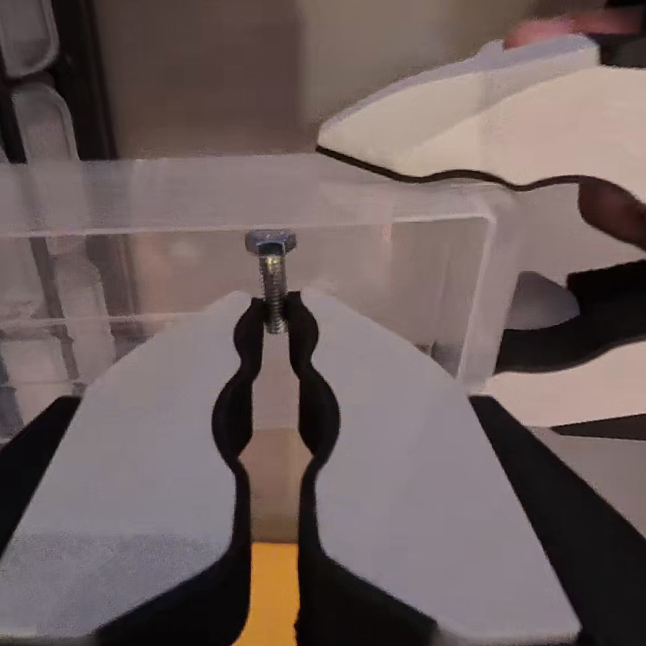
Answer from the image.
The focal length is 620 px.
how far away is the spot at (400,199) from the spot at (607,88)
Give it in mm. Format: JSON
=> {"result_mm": 42}
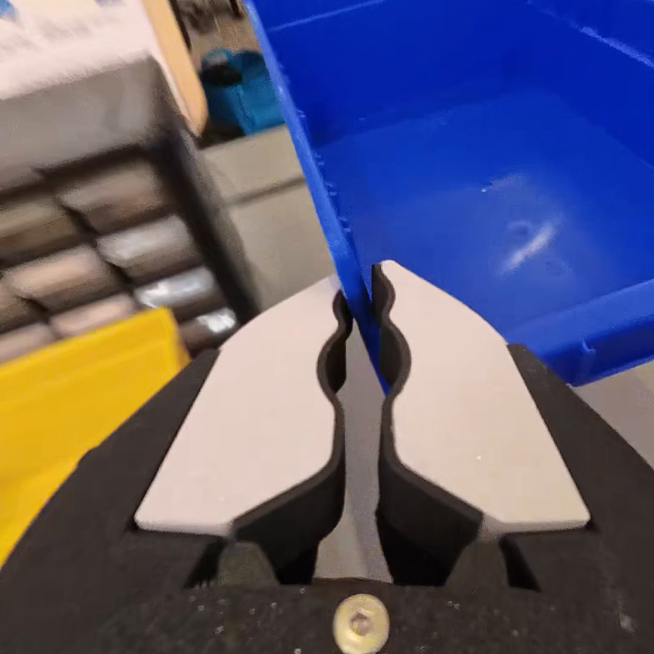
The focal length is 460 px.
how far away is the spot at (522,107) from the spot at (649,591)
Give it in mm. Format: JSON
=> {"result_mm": 337}
